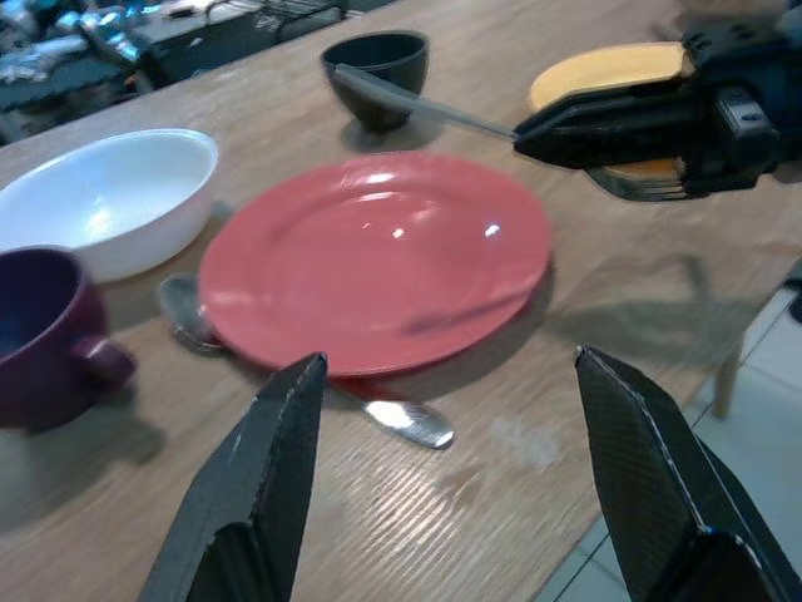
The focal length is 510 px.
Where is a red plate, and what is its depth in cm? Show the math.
Location: (377, 257)
Edge pixels: (199, 300), (549, 230)
Size in pixels = √((549 - 199)² + (300 - 230)²) = 357 px
Actual size ≈ 20.7 cm
Distance from the camera = focal length × actual size / size in pixels = 510 × 20.7 / 357 = 29.6 cm
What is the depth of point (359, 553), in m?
0.197
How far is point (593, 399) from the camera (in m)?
0.101
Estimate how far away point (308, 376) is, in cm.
9.7
